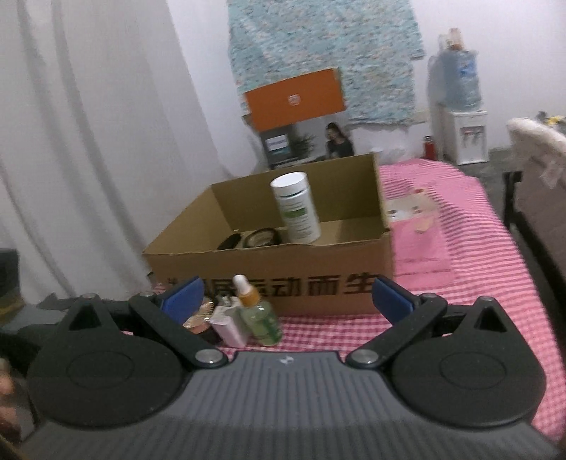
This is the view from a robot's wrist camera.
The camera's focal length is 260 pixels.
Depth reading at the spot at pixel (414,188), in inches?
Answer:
17.8
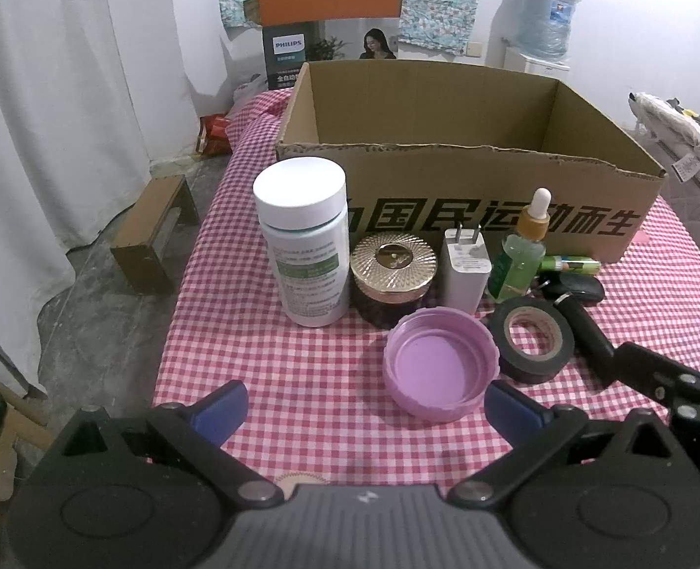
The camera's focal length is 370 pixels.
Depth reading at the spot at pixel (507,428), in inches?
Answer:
4.3
